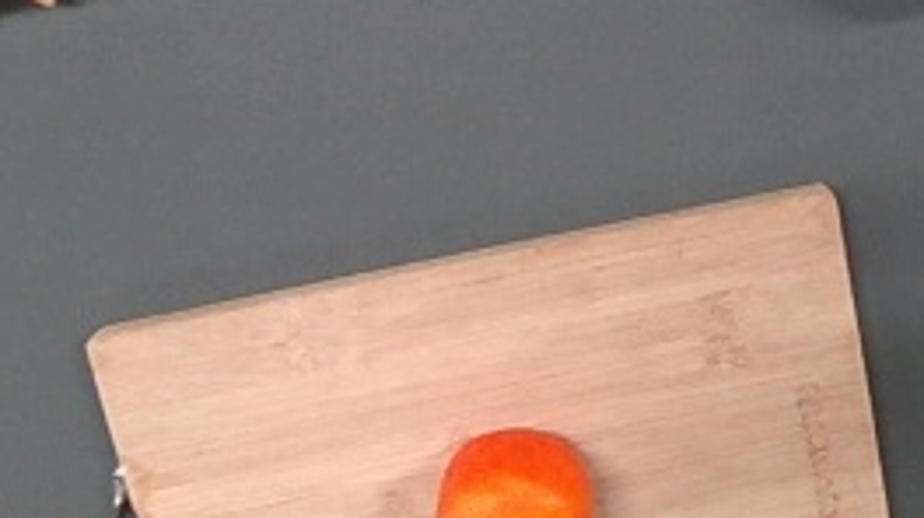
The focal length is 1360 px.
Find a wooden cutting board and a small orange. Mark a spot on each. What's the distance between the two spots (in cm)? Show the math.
Wooden cutting board: at (285, 421), depth ≈ 59.7 cm
Small orange: at (519, 488), depth ≈ 55.1 cm
Gap in the image plane ≈ 10.6 cm
Depth gap = 59.7 − 55.1 = 4.6 cm
Distance = √(gap in the image plane² + depth gap²) = √(10.6² + 4.6²) = 11.6 cm
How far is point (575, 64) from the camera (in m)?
0.579
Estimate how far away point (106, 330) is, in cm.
59.0
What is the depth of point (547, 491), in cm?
55.3
